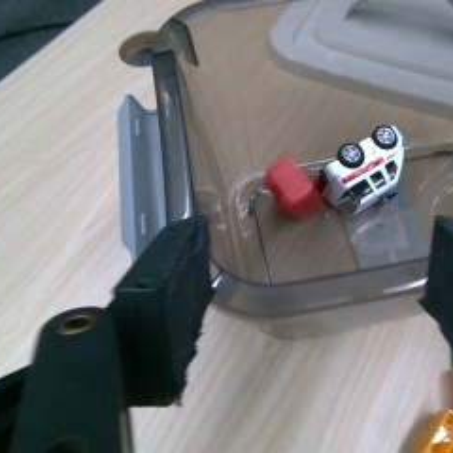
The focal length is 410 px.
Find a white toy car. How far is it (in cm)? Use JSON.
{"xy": [363, 172], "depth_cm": 26.0}
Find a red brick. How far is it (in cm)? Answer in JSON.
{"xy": [291, 187], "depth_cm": 27.5}
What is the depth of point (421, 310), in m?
0.256
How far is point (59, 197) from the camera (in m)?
0.302
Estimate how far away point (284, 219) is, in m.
0.289
